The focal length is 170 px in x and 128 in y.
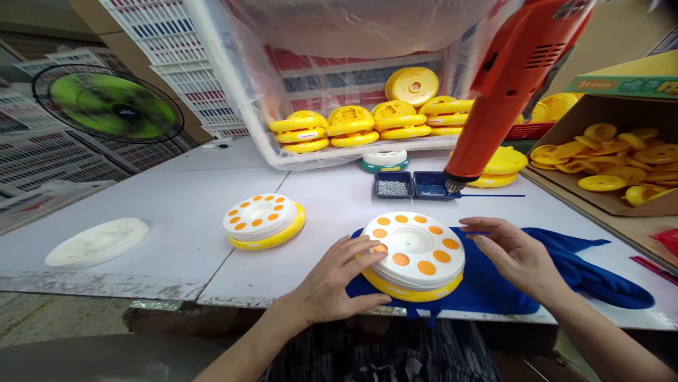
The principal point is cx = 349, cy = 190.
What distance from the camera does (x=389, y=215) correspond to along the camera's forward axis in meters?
0.315

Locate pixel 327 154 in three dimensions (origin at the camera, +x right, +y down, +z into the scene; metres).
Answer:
(-0.076, -0.163, 0.569)

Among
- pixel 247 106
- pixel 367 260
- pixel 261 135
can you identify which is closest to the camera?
pixel 367 260

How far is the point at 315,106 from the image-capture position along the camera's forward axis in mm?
819

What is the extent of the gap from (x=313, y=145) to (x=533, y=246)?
2.081 ft

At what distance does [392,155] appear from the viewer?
1.867ft

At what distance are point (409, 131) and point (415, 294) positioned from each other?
609 millimetres

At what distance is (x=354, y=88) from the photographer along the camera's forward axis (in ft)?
2.556

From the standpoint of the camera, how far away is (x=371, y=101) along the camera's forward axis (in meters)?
0.831

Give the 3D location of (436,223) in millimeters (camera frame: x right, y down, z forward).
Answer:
(155, 78, 295)

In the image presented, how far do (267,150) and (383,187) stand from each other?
0.421 m

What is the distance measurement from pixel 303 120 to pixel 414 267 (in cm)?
60.8

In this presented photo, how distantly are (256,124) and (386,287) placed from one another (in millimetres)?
635

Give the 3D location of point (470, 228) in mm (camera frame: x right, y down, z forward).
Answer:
(192, 81, 264)

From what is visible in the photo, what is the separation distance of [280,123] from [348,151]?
252 mm

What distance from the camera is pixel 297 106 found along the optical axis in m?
0.820

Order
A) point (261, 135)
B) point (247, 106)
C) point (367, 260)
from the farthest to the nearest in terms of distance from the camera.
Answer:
point (261, 135)
point (247, 106)
point (367, 260)

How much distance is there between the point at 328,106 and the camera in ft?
2.694

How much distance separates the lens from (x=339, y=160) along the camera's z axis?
1.933ft

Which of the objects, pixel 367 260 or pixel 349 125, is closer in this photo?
pixel 367 260

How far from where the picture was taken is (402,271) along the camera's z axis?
219mm

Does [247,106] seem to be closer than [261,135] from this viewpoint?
Yes

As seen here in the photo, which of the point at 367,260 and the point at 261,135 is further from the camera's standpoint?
the point at 261,135
